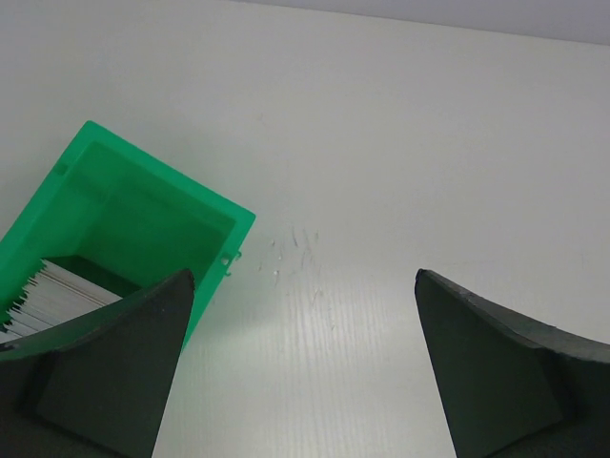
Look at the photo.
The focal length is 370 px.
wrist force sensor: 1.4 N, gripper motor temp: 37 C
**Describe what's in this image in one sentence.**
Two dark gripper fingers hover over a plain pale surface, with an open green box holding a stack of thin white flat items at the left.

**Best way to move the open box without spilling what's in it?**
keep it level and upright

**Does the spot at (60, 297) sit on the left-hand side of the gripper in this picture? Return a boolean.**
true

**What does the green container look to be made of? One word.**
plastic

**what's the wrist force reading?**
1.4 N

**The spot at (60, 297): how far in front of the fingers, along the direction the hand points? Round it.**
4cm

